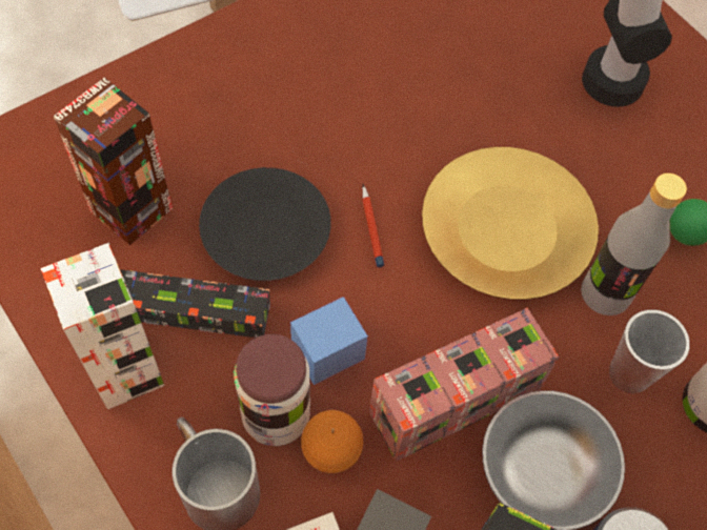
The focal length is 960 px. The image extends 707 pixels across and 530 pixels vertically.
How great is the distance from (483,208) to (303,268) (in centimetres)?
23.9

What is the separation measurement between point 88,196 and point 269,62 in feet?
1.045

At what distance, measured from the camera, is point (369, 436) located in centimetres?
103.7

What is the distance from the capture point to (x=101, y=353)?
3.039 ft

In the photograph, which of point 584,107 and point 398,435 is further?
point 584,107

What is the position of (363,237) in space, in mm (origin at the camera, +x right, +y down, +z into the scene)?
(12, -34, 1155)

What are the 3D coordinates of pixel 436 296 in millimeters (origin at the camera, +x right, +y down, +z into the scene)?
(97, 36, 1121)

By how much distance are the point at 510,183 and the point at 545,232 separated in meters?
0.079

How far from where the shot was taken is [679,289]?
113.7 cm

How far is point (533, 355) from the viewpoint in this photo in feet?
3.222

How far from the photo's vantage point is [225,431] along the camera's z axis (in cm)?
93.4

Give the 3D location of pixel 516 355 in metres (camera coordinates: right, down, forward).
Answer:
(0.167, 0.093, 0.981)

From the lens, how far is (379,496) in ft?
3.107

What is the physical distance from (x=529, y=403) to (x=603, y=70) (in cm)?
47.8

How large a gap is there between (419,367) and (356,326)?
9.3cm

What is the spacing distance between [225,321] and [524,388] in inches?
13.12

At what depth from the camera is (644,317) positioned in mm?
1017

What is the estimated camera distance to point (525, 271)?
3.723ft

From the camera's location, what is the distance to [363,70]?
1.275m
